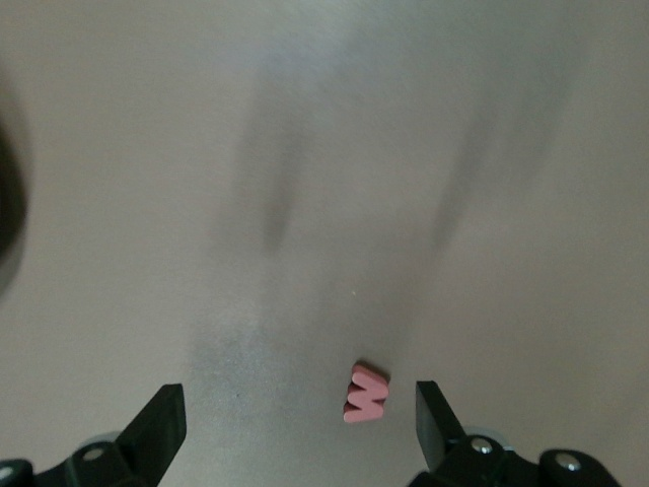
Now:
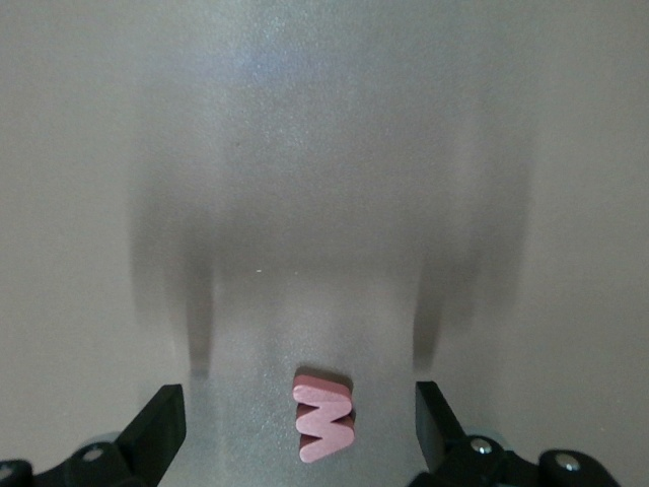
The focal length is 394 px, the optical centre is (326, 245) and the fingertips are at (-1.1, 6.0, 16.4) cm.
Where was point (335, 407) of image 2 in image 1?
[376, 392]
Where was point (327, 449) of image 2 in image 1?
[362, 417]
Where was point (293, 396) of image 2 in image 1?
[351, 378]
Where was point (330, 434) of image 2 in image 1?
[367, 408]
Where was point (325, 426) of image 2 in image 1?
[366, 402]
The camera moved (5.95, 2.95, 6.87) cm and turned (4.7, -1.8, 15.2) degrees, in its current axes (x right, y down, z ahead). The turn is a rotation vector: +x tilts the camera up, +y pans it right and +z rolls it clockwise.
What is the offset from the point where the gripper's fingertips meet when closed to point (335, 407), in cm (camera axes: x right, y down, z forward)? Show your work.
Match in image 1: (376, 392)
Lens distortion: small
With the camera's turn undone = (376, 392) rotated by (-4.7, 1.8, -15.2) degrees = (433, 410)
Parallax in x = 433 - 335 = 98 px
Pixels from centre = 433 - 326 = 107 px
Depth = (focal length * move right - pixels from centre * move ahead) / parallax = (394 * 5.95 - 107 * 6.87) / 98 = (2344.3 - 735.09) / 98 = 1609.21 / 98 = 16.4 cm
Right of the camera = (x - centre x) * depth / focal length = (335 - 326) * 16.4 / 394 = 0.4 cm
Down from the camera = (y - centre y) * depth / focal length = (407 - 245) * 16.4 / 394 = 6.7 cm
From the fingertips = (right, down, depth) - fingertips = (0.4, 6.7, 16.4) - (-1.1, 6.0, 16.4) = (1.5, 0.7, 0.0) cm
If I closed now, would that point be between the fingertips? yes
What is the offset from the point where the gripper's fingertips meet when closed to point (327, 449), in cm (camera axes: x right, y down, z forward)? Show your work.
Match in image 1: (362, 417)
Lens distortion: small
With the camera's turn undone = (362, 417) rotated by (-4.7, 1.8, -15.2) degrees = (426, 440)
Parallax in x = 426 - 327 = 99 px
Pixels from centre = 426 - 326 = 100 px
Depth = (focal length * move right - pixels from centre * move ahead) / parallax = (394 * 5.95 - 100 * 6.87) / 99 = (2344.3 - 687) / 99 = 1657.3 / 99 = 16.7 cm
Right of the camera ~ 0.0 cm
Down from the camera ~ 8.8 cm
From the fingertips = (right, down, depth) - fingertips = (0.0, 8.8, 16.7) - (-1.1, 6.0, 16.4) = (1.1, 2.8, 0.3) cm
If I closed now, would that point be between the fingertips? no
